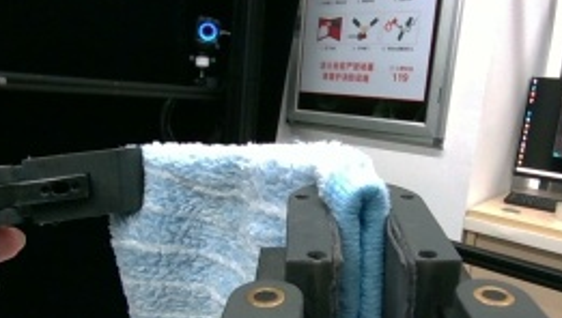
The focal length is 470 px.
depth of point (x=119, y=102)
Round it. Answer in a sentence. Point (x=119, y=102) lies at roughly 1.4 meters from the camera.
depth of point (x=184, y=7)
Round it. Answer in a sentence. Point (x=184, y=7) lies at roughly 1.5 meters from the camera.
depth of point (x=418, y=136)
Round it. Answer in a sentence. Point (x=418, y=136) lies at roughly 1.5 meters from the camera.
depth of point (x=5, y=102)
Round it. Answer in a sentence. Point (x=5, y=102) lies at roughly 1.2 meters from the camera.
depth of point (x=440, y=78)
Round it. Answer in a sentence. Point (x=440, y=78) lies at roughly 1.4 meters from the camera.
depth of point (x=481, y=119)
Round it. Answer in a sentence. Point (x=481, y=119) lies at roughly 1.4 meters from the camera.
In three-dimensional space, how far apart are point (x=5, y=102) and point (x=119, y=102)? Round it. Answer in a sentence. A straight line from point (x=5, y=102) to point (x=119, y=102) would be 0.3 meters long.
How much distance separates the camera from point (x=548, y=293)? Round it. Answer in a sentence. Point (x=548, y=293) is at a depth of 1.3 meters.
